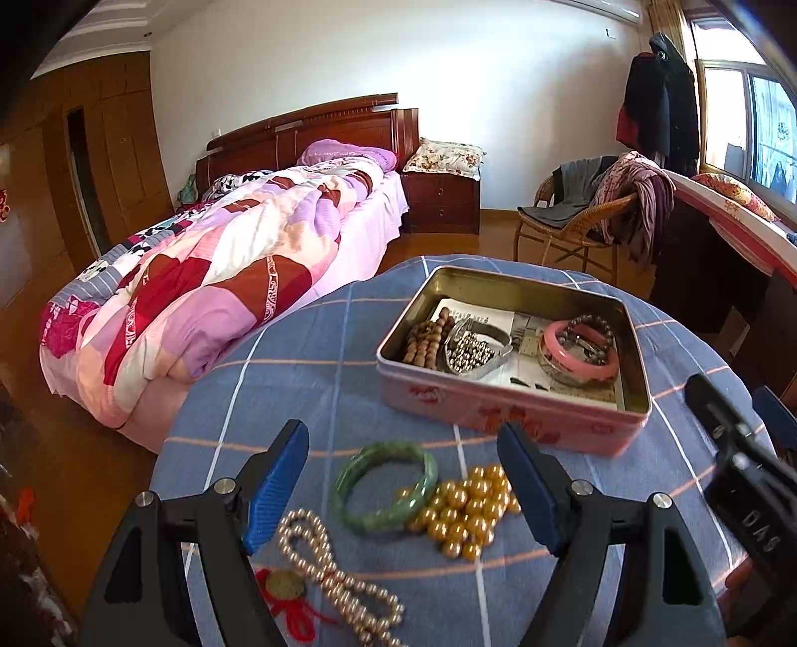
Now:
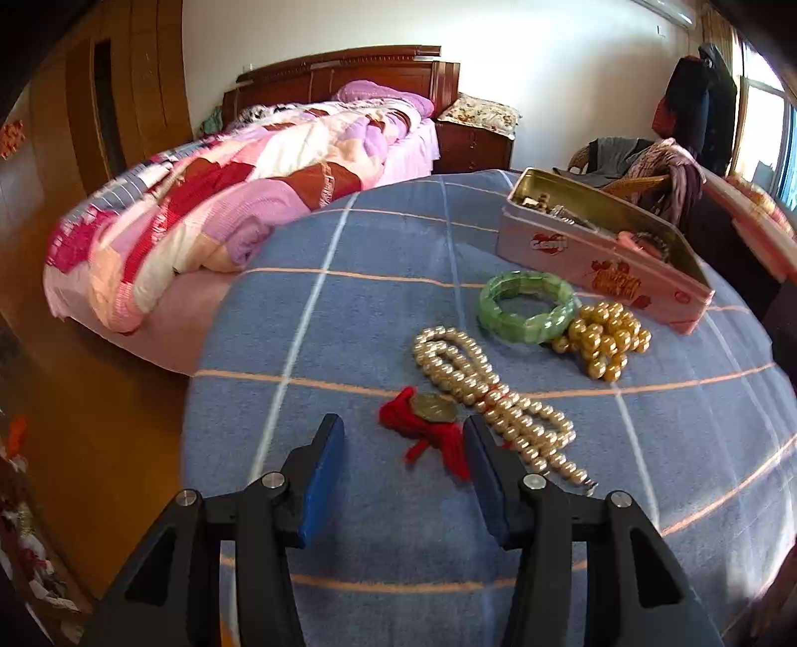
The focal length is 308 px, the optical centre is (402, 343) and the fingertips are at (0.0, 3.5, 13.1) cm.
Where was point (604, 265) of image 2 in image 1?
[493, 411]
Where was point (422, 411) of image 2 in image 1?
[273, 588]
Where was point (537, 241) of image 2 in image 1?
[414, 393]
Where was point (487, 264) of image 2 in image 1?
[366, 423]
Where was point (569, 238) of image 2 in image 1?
[446, 389]
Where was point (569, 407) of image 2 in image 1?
[411, 588]
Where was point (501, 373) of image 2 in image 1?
[350, 554]
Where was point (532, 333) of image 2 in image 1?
[371, 527]
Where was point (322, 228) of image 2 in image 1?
[222, 388]
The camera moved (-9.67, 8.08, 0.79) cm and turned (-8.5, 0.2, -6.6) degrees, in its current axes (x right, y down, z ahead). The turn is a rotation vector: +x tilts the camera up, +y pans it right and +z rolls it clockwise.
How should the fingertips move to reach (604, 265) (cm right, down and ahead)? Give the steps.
In image 1: (493, 411)
Lens distortion: too large to triangulate
Estimated depth ~ 18.9 cm
Right of the camera ~ 15.2 cm
Down from the camera ~ -5.9 cm
Offset = (right, down, depth) - fingertips = (15.2, -5.9, 18.9) - (0.0, 3.5, 13.1) = (15.2, -9.4, 5.8) cm
Between the fingers? no
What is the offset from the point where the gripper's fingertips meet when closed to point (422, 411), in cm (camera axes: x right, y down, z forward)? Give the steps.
In image 1: (273, 588)
Lens distortion: too large to triangulate
Estimated depth ~ 13.2 cm
Right of the camera = (x - centre x) * depth / focal length = (422 - 402) * 13.2 / 308 = 0.9 cm
Down from the camera = (y - centre y) * depth / focal length = (411 - 343) * 13.2 / 308 = 2.9 cm
Offset = (right, down, depth) - fingertips = (0.9, 2.9, 13.2) - (0.0, 3.5, 13.1) = (0.9, -0.6, 0.1) cm
Between the fingers? yes
